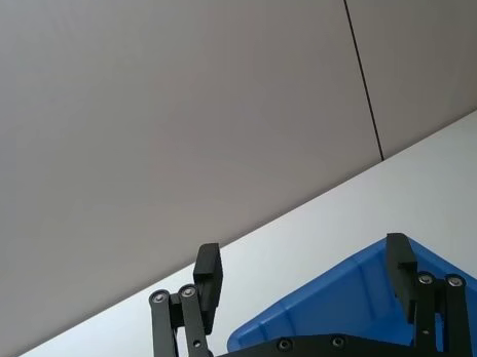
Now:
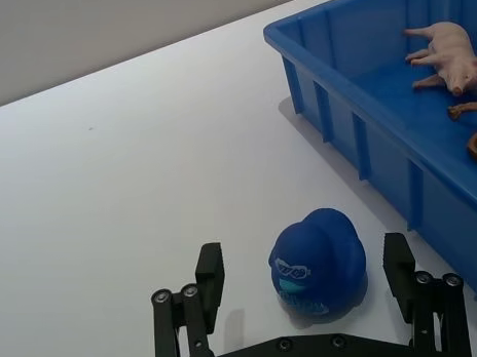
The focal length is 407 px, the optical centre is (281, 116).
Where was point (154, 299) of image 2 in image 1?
on the gripper
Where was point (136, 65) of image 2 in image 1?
[114, 325]
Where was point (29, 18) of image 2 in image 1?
[9, 293]
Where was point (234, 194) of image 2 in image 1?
out of view
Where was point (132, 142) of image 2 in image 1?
out of view
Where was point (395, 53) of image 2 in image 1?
[360, 327]
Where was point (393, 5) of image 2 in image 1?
[350, 288]
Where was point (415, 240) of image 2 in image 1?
out of view
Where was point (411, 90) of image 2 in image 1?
out of view
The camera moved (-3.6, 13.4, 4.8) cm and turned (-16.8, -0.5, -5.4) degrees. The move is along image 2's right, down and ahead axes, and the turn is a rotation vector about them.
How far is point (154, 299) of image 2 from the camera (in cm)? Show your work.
In image 1: it moves with the camera, so can't triangulate
Depth ≈ 15.0 cm
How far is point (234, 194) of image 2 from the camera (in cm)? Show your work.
In image 1: out of view, so can't triangulate
Depth ≈ 26.0 cm
